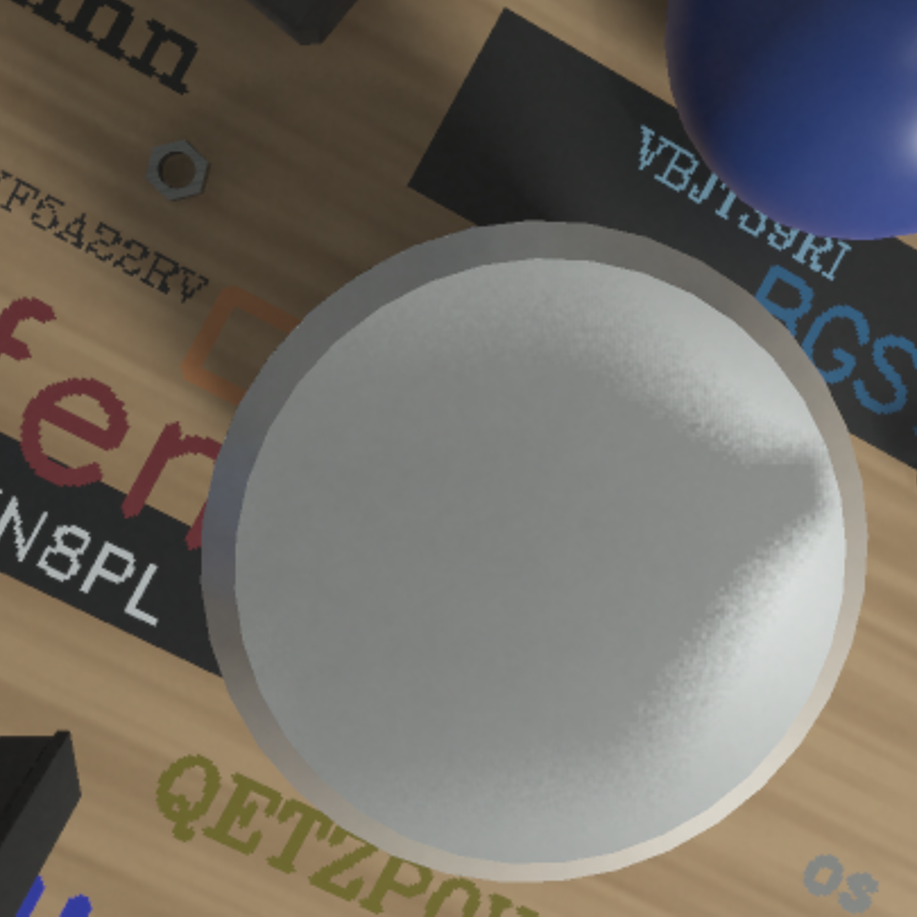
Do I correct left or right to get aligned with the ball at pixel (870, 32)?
Pretty sure it's right.
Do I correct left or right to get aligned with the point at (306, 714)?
Pretty sure it's left.
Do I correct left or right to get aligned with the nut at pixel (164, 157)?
Pretty sure it's left.
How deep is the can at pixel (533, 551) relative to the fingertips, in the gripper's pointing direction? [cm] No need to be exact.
5cm along the approach axis.
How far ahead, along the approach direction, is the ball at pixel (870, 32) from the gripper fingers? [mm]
Estimated 113mm.
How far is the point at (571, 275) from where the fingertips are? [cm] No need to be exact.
That's about 6cm.
